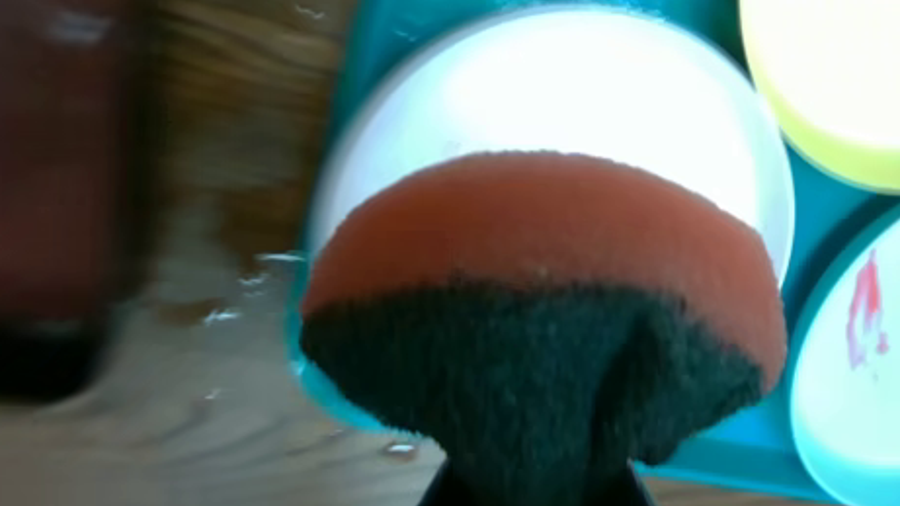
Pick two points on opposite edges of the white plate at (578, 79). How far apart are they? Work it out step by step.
True span ≈ 16.1 cm
Opposite edges: (350, 124), (783, 147)
Span in the image = sqrt((783 - 350)^2 + (147 - 124)^2) = 434 px
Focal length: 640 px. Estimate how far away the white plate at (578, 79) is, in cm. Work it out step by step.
Depth = focal length * true span / span in the image = 640 * 16.1 / 434 = 23.7 cm
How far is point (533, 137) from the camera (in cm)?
24.1
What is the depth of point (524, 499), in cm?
6.7
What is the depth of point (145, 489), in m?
0.269
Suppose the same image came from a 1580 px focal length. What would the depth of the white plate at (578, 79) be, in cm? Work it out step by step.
Depth = focal length * true span / span in the image = 1580 * 16.1 / 434 = 58.6 cm
